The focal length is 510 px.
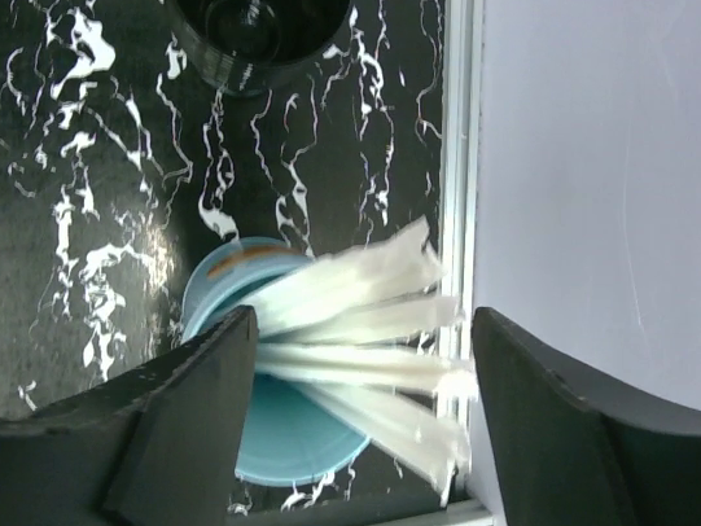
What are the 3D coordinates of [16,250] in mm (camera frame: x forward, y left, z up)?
(337, 219, 8)

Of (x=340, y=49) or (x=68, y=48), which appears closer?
(x=68, y=48)

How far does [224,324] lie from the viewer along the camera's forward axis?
4.97 inches

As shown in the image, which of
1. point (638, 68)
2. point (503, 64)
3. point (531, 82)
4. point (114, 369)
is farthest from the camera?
point (503, 64)

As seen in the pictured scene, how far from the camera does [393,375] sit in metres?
0.225

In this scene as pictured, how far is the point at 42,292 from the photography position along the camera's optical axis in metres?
0.345

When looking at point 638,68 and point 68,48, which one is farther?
point 68,48

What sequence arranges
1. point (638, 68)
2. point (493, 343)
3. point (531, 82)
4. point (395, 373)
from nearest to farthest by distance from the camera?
point (493, 343) → point (395, 373) → point (638, 68) → point (531, 82)

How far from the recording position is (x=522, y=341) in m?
0.109

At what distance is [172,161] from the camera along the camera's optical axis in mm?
358

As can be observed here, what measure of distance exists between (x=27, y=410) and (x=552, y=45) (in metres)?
0.452

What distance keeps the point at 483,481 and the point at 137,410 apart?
46.6 centimetres

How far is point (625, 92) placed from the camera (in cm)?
30.7

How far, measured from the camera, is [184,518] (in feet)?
0.303

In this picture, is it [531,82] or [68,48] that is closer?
[68,48]

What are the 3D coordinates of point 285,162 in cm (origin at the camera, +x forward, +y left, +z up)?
(38.1, 4.8, 7.5)

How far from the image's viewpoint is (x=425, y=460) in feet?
0.647

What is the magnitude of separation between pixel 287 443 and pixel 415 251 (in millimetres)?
140

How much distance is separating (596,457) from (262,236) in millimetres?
333

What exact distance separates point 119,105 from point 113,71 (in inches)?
0.87

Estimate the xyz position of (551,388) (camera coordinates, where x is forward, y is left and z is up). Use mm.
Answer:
(84, -34, -21)

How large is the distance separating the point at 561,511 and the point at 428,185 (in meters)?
0.355

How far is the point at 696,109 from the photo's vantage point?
0.867 feet
